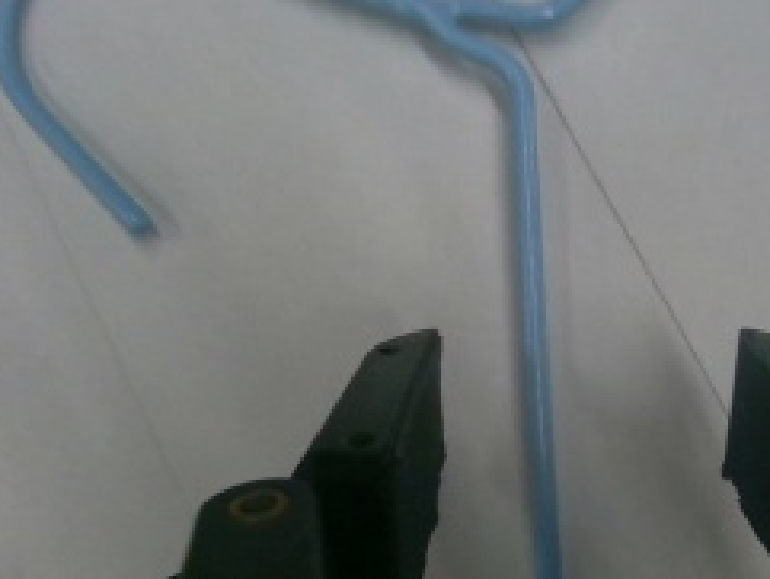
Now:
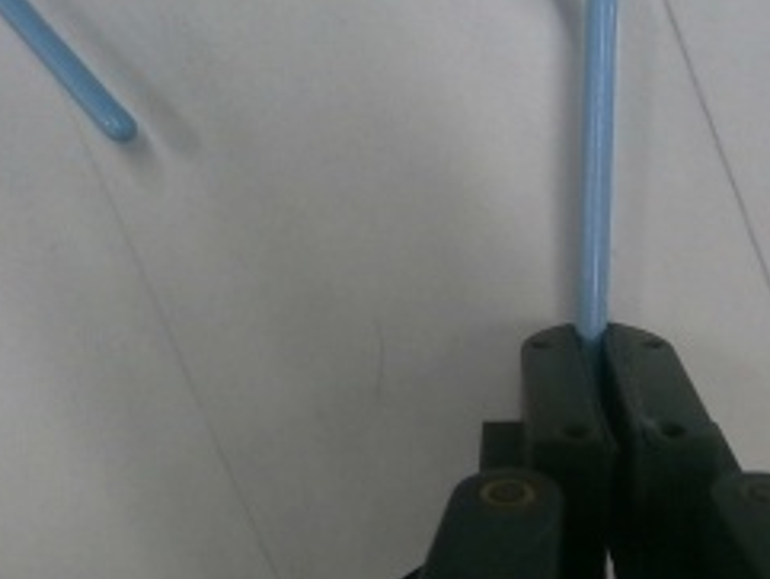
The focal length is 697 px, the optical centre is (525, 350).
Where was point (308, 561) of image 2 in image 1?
out of view
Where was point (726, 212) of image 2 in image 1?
[638, 272]
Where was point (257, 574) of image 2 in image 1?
out of view
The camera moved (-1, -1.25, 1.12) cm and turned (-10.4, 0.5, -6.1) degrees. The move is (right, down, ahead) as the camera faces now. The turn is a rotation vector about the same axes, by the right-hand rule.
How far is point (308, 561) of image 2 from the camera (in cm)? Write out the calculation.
Match in image 1: out of view, so can't triangulate
Depth ~ 11.5 cm
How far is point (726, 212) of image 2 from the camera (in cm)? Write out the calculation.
Match in image 1: (638, 272)
Lens distortion: small
Corrected for the turn = (638, 272) rotated by (10.4, -0.5, 6.1) degrees = (651, 153)
Disparity in x = 651 - 726 = -75 px
Pixels from centre = 651 - 525 = 126 px
Depth = (focal length * move right - pixels from centre * move ahead) / disparity = (697 * (-1) - 126 * 1.12) / (-75) = (-697 - 141.12) / (-75) = -838.12 / (-75) = 11.2 cm
